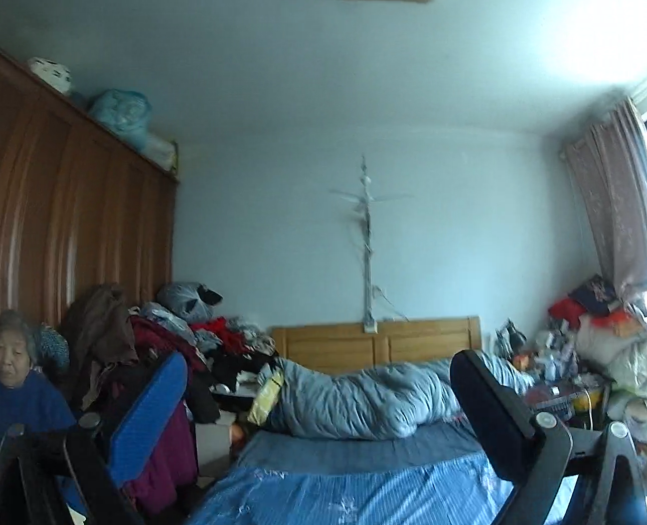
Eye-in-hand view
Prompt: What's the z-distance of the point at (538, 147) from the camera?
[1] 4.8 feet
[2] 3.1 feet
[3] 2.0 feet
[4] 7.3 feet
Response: 4

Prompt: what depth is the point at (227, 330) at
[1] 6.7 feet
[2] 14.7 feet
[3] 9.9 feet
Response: 1

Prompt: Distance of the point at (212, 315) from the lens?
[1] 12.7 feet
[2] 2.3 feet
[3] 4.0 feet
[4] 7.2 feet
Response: 4

